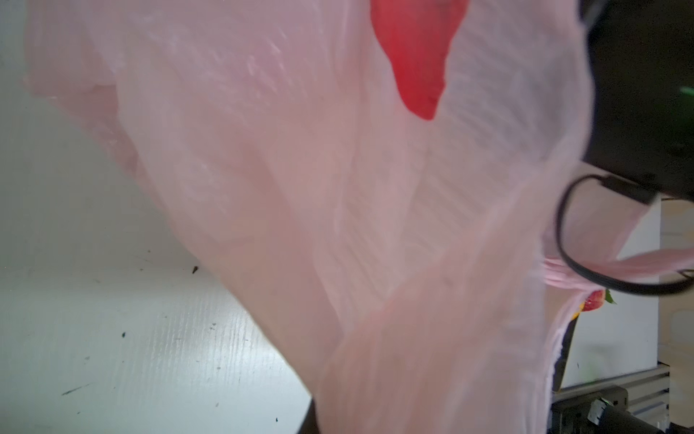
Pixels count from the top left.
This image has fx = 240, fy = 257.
Estimate the distance between the camera and pixel [180, 327]. -> 16.6cm
Tell me if pixel [195, 303] is nearer to the camera than 8cm. -> nope
Could you estimate how far pixel [249, 334] is from the camera? -> 18.3cm
How far away does pixel [73, 228] sit from the point where this was shot? -> 14.6cm
I'm trying to figure out if pixel [586, 391] or pixel [67, 406] is closer to the camera. Which? -> pixel [67, 406]
how far away is pixel [219, 300] from the camera in this shot -> 17.5cm
